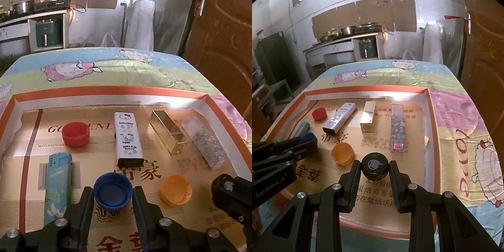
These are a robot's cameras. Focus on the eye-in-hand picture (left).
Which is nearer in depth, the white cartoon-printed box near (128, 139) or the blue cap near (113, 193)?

The blue cap is the nearer one.

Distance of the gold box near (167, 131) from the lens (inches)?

Approximately 7 inches.

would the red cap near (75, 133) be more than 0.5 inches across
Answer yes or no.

Yes.

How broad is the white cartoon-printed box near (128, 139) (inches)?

1 inch wide.

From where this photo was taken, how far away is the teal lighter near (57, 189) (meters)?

It's about 0.12 meters away.

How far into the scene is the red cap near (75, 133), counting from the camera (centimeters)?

It's 17 centimeters away.

